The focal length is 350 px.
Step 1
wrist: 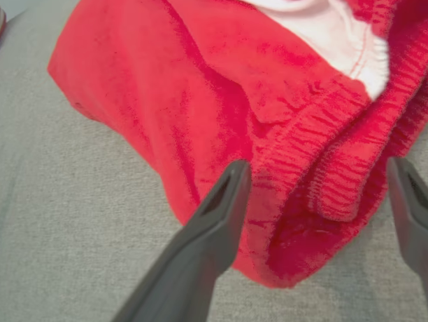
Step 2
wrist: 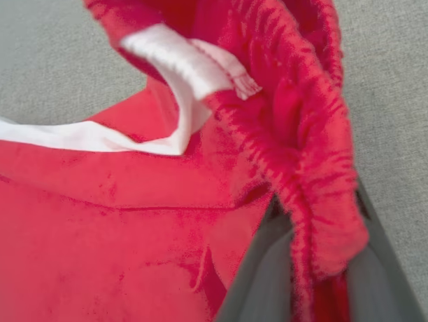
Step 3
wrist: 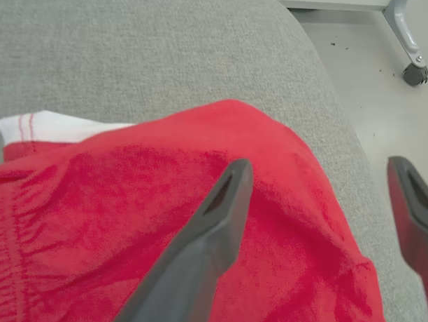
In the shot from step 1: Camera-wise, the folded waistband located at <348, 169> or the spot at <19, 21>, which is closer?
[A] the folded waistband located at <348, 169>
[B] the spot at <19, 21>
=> [A]
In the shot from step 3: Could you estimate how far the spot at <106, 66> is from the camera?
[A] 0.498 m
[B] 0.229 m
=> [B]
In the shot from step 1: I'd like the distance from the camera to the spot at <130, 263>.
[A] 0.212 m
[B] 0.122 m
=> [A]
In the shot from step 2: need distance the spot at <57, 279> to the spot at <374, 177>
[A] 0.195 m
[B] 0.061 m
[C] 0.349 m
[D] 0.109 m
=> [A]
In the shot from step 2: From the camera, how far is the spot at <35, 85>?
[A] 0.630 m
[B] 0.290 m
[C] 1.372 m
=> [B]
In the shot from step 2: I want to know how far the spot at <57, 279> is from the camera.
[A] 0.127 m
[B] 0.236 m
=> [B]
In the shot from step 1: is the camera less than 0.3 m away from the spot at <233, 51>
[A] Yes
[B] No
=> [A]
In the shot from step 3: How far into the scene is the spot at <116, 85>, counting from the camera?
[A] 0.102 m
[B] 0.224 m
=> [B]
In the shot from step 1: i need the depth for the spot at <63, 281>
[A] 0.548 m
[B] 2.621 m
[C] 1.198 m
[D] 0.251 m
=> [D]
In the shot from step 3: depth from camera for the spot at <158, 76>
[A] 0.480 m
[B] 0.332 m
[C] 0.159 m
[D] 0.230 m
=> [D]
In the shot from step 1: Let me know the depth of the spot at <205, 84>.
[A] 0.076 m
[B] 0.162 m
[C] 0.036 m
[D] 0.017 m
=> [B]
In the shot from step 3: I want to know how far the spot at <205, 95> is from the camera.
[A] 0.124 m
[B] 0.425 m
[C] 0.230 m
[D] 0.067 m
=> [C]
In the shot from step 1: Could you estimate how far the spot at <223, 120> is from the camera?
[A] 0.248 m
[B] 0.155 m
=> [B]
